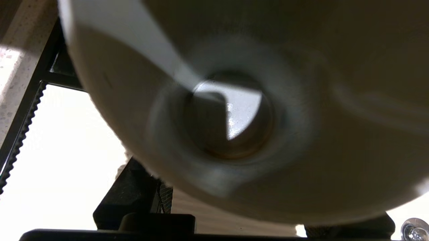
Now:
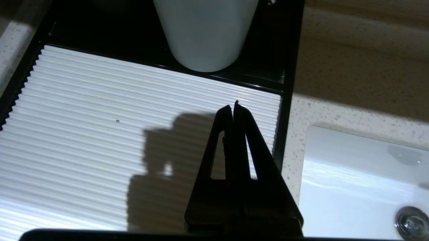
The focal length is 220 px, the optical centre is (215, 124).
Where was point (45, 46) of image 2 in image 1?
[47, 86]
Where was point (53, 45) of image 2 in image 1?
[56, 84]
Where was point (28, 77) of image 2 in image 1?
[31, 127]
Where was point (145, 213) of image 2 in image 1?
out of view
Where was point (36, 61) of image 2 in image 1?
[38, 106]
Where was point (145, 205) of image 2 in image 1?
out of view
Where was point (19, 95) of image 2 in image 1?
[22, 149]
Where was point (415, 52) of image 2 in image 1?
out of view
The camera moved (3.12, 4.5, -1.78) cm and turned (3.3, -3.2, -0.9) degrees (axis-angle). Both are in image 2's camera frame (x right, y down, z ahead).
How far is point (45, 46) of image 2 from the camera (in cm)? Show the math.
In image 1: (47, 86)
Lens distortion: small
Without the rotation = (47, 86) rotated by (-3.3, 3.2, 0.9) degrees = (67, 98)
Parallax in y = 98 − 46 = 52 px
Pixels from centre = 98 − 124 = -26 px
Depth = (focal length × move down − pixels from centre × move ahead) ÷ parallax = (220 × 4.5 − (-26) × (-1.78)) ÷ 52 = (990 − 46.28) ÷ 52 = 943.72 ÷ 52 = 18.1 cm
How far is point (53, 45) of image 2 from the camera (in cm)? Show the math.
In image 1: (56, 84)
Lens distortion: small
Without the rotation = (56, 84) rotated by (-3.3, 3.2, 0.9) degrees = (76, 96)
Parallax in y = 96 − 45 = 51 px
Pixels from centre = 96 − 124 = -28 px
Depth = (focal length × move down − pixels from centre × move ahead) ÷ parallax = (220 × 4.5 − (-28) × (-1.78)) ÷ 51 = (990 − 49.84) ÷ 51 = 940.16 ÷ 51 = 18.4 cm
